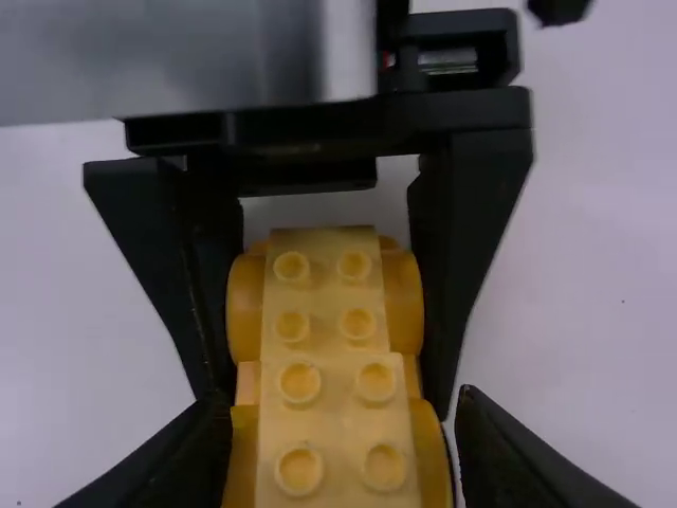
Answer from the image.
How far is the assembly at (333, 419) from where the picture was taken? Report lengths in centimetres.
8.7 centimeters

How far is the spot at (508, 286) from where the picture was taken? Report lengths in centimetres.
15.4 centimeters

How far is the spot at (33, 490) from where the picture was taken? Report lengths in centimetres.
12.1 centimeters

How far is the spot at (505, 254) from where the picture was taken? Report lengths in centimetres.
16.1 centimeters

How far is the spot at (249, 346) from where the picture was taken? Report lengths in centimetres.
10.5 centimeters

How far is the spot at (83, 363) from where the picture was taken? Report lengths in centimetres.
14.0 centimeters

